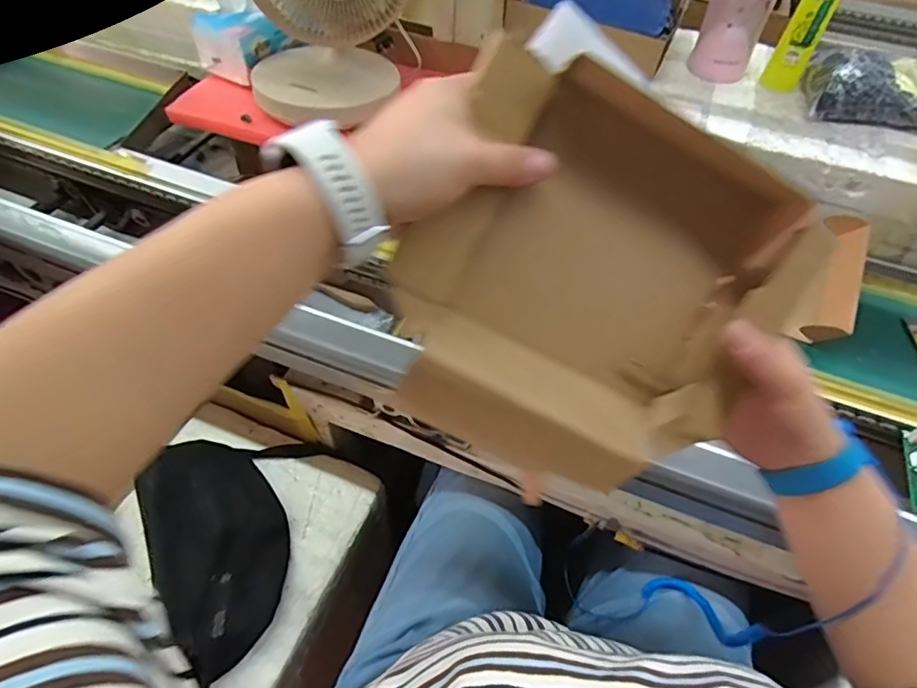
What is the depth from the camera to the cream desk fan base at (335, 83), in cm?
73.9
